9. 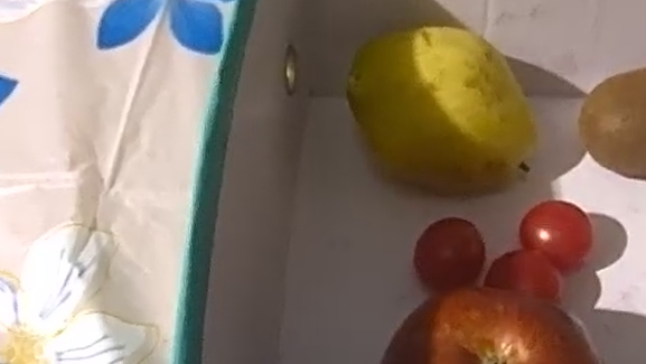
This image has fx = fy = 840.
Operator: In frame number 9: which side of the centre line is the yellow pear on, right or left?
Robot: right
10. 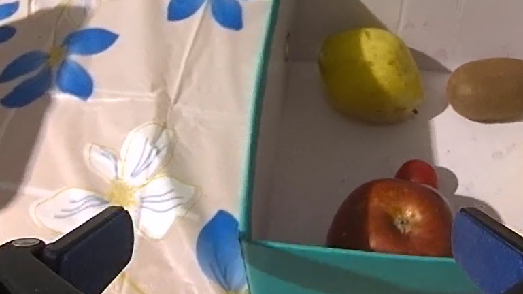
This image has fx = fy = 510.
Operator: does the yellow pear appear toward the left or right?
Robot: right
